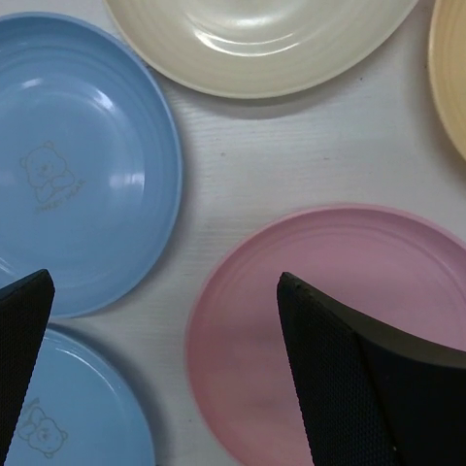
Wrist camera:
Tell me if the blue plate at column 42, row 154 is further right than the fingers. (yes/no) No.
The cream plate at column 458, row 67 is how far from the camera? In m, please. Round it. It's roughly 0.22 m from the lens.
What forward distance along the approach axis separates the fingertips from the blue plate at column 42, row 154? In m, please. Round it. About 0.13 m along the axis.
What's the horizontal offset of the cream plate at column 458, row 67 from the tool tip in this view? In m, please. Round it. About 0.17 m to the right, I think.
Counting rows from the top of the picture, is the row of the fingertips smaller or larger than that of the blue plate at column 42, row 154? The row number is larger for the fingertips.
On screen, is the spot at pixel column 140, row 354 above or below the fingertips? In the picture, the spot at pixel column 140, row 354 is below the fingertips.
